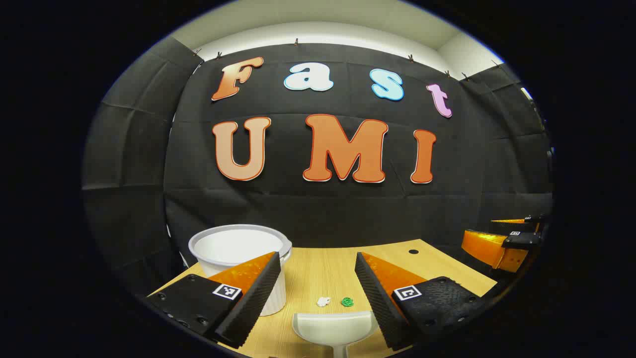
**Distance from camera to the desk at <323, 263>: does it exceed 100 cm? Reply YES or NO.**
NO

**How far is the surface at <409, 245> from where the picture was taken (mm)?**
612 mm

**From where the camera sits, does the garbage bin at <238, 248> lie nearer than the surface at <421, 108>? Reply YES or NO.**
YES

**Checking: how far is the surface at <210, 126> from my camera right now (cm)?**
58.3 cm

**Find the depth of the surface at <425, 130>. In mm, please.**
626 mm

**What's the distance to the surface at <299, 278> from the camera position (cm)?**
42.3 cm

